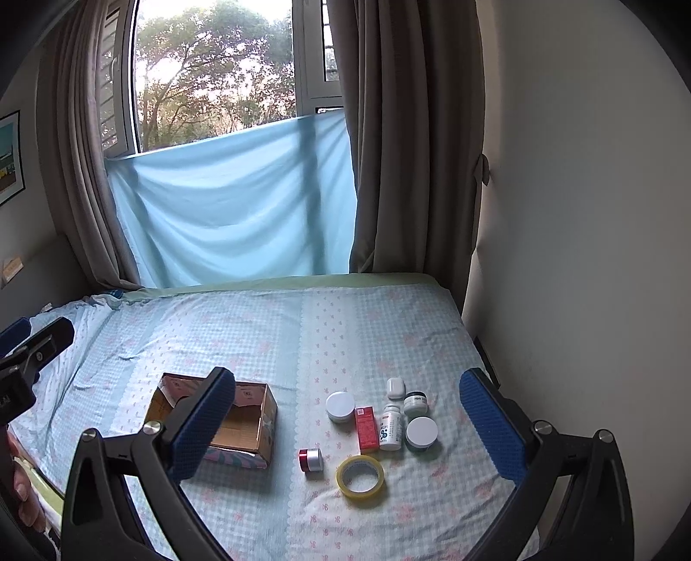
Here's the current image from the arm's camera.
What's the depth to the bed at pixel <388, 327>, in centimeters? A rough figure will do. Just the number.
79
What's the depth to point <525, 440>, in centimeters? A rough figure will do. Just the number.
6
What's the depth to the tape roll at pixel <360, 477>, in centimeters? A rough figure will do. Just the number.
45
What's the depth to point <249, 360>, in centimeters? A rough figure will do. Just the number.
71
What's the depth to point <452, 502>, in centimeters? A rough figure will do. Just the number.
37
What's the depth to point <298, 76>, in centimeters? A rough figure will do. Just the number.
74
